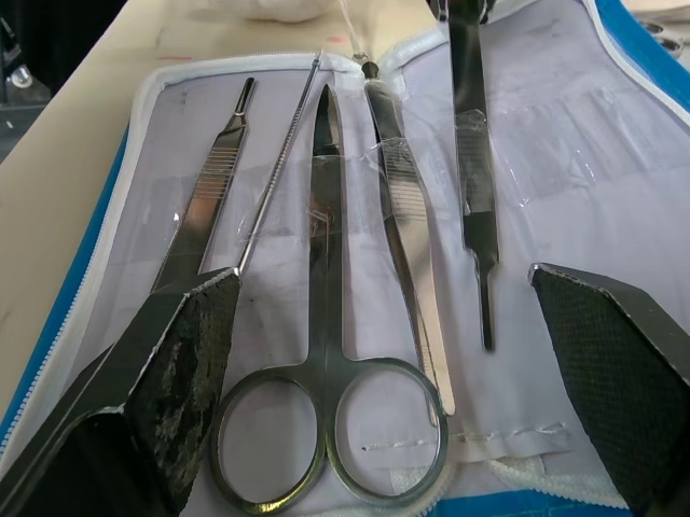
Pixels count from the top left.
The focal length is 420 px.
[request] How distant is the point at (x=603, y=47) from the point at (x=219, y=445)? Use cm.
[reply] 16.1
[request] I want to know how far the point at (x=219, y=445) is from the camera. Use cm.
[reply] 7.9
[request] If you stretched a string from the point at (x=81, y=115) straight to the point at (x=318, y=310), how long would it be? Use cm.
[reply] 13.0
